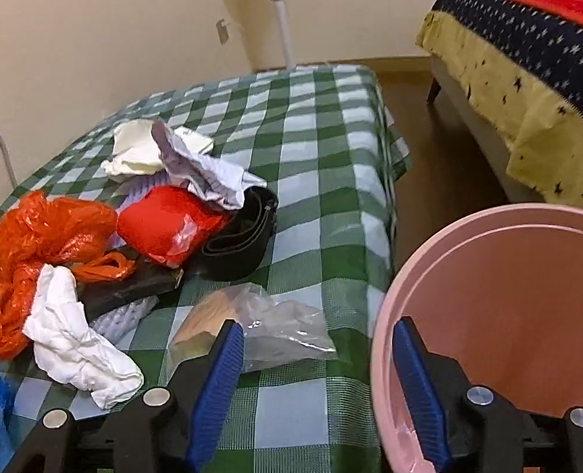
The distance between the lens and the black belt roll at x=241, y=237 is 8.6 inches.
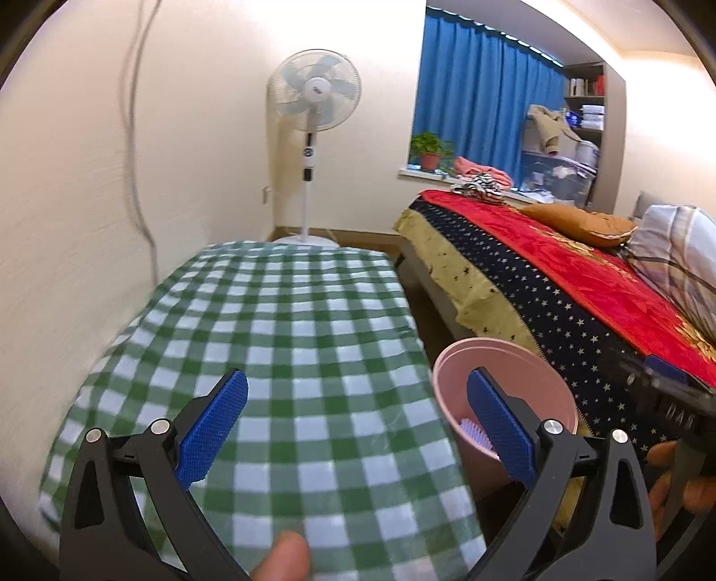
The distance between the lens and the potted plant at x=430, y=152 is 66.6 inches.
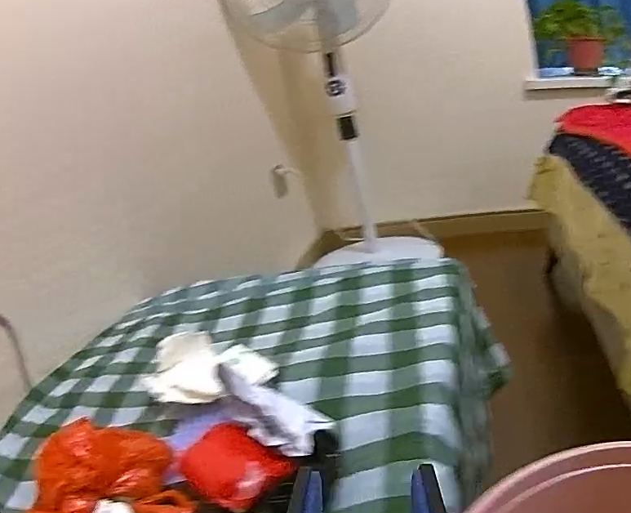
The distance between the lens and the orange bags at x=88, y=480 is 11.1 inches.
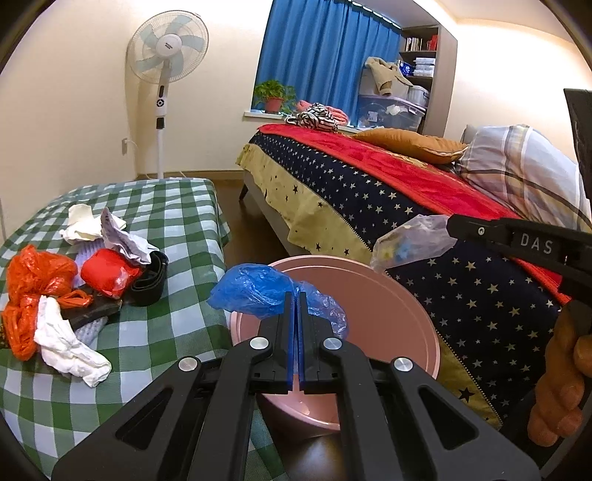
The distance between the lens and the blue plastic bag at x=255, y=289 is 5.4 inches.
